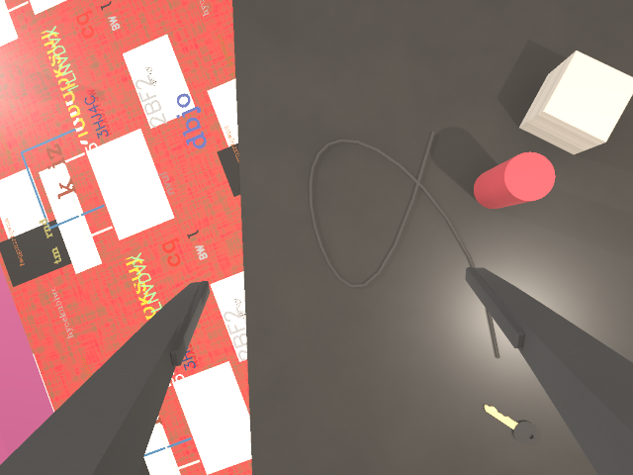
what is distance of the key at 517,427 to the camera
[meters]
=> 0.400 meters
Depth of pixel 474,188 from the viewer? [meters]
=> 0.405 meters
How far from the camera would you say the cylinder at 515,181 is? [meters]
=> 0.323 meters
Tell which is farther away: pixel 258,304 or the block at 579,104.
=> pixel 258,304
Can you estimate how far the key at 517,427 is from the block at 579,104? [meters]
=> 0.280 meters
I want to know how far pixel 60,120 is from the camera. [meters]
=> 0.442 meters
